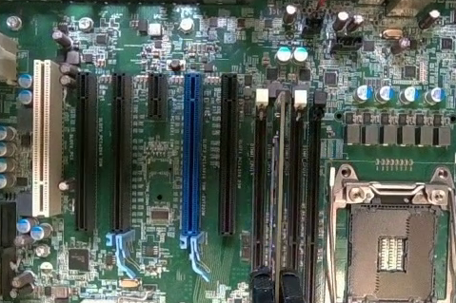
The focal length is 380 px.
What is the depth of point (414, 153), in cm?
21.6
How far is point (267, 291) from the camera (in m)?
0.137
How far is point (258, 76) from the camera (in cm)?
21.6
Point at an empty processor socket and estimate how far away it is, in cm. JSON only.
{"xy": [395, 251], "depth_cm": 21.6}
